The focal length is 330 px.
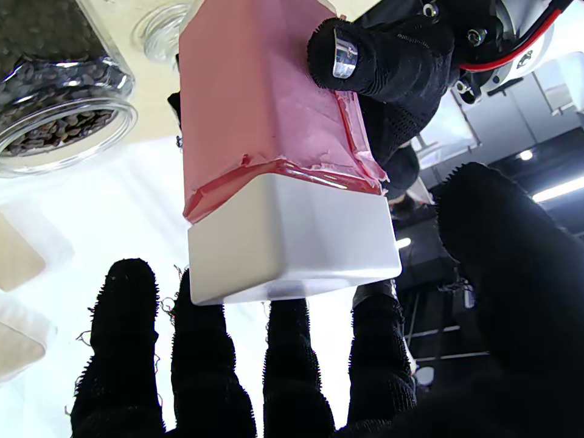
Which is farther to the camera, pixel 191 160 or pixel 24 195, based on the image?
pixel 24 195

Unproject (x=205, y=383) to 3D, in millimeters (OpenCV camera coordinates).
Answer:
(-27, 52, 105)

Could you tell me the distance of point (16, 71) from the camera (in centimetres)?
16.6

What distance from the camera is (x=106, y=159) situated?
66.1 centimetres

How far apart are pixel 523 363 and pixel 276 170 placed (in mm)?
72

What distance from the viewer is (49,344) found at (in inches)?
17.13

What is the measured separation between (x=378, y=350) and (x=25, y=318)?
498 millimetres

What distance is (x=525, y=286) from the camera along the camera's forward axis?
0.187ft

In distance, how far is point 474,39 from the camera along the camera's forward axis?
0.189 meters

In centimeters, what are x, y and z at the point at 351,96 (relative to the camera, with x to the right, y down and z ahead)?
(2.4, -4.9, 13.4)

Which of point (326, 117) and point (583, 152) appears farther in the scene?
point (583, 152)

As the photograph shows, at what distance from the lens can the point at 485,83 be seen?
8.26 inches

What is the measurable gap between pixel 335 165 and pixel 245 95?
0.124 feet

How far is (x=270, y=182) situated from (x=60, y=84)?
16.2 centimetres

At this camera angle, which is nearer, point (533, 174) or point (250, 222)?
point (250, 222)

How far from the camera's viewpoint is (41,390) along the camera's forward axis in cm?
40.6

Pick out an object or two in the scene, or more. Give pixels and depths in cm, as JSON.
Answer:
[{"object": "lid", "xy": [289, 250], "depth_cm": 9.2}]

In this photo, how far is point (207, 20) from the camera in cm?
13.2
